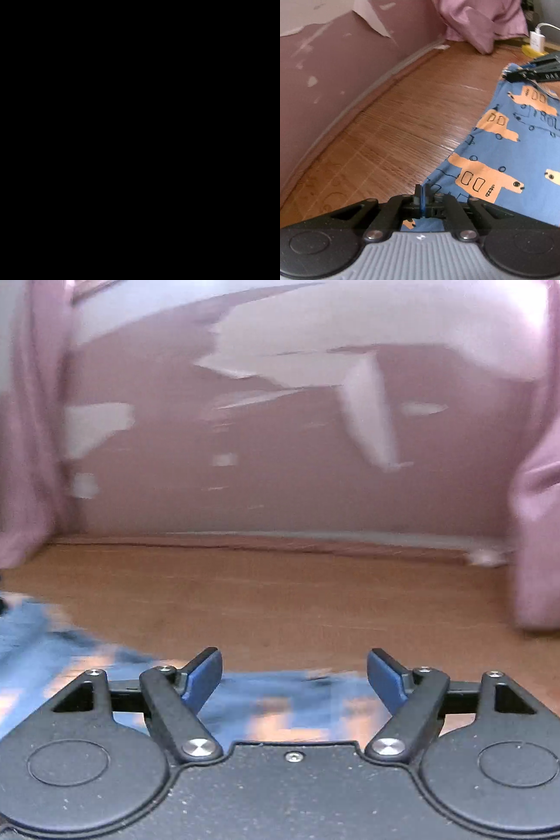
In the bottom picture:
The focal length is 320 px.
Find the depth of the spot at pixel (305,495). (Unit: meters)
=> About 0.514 m from the camera.
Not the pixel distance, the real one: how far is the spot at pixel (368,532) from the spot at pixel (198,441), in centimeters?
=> Around 32.6 cm.
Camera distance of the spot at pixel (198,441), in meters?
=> Maybe 0.524 m.
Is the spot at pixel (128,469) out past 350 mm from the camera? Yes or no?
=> yes
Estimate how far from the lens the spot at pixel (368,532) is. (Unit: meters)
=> I'd say 0.510 m.
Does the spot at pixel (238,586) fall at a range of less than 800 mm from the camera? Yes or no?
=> yes
